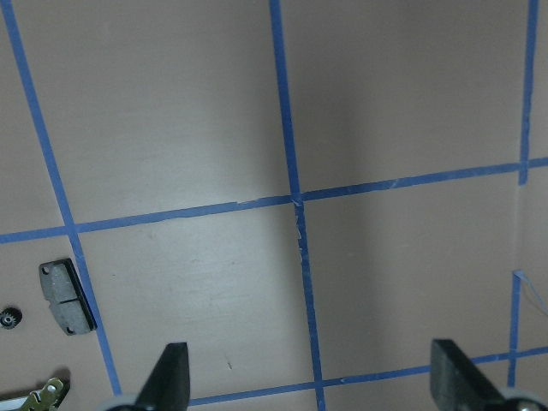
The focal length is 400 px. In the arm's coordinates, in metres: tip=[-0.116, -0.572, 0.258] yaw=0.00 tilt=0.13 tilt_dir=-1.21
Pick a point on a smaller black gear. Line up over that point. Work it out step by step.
Smaller black gear: at (10, 317)
Where the gripper would land: (277, 202)
Gap right in the picture ≈ -0.295 m
Gap up in the picture ≈ -0.118 m
Picture right, in the arm's axes = (cos(yaw), sin(yaw)) = (cos(0.00), sin(0.00)) = (1.000, 0.000)
Picture up, in the arm's axes = (-sin(yaw), cos(yaw)) = (0.000, 1.000)
Move = gap right × picture right + gap up × picture up = -0.295 × (1.000, 0.000) + (-0.118) × (0.000, 1.000) = (-0.295, -0.118) m
New position = tip + move = (-0.116, -0.572) + (-0.295, -0.118) = (-0.411, -0.690) m
Length of the move = √((-0.295)² + (-0.118)²) = 0.318 m
Lined up before the move (within 0.02 m)? 0.318 ≥ 0.02, so no
